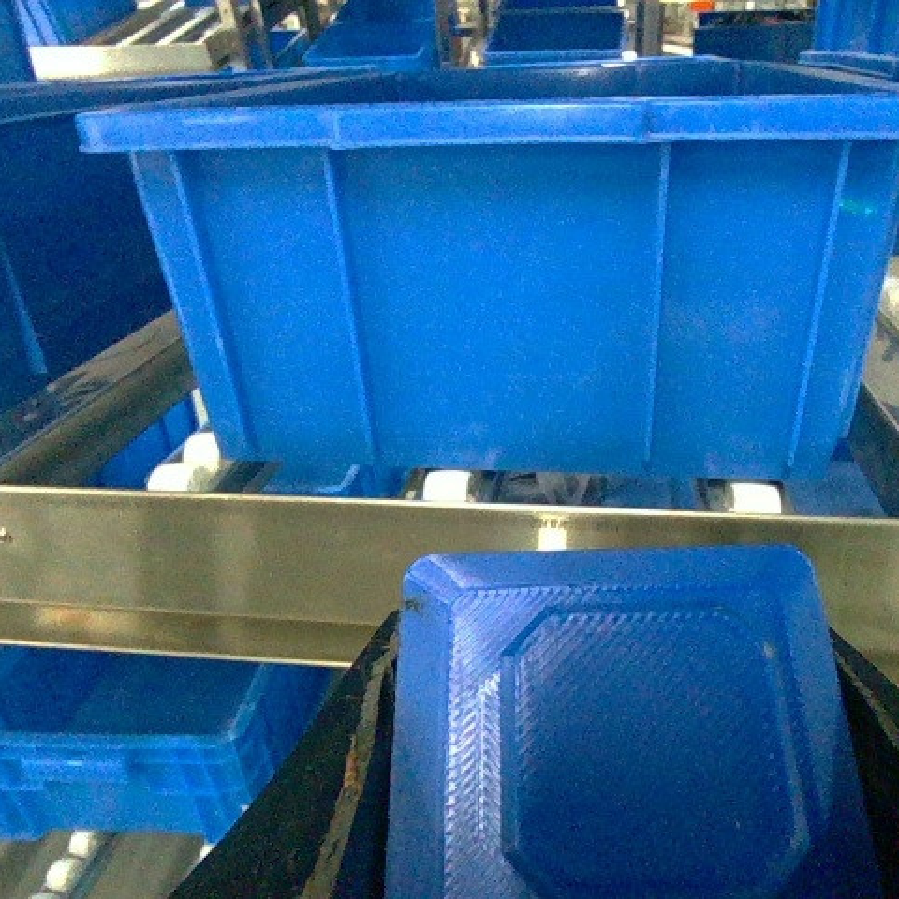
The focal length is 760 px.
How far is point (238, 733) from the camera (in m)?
0.737
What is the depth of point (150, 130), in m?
0.298
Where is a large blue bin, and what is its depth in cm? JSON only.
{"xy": [508, 281], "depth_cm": 32.3}
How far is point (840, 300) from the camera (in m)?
0.313
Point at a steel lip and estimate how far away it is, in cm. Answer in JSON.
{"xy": [135, 564], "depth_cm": 36.2}
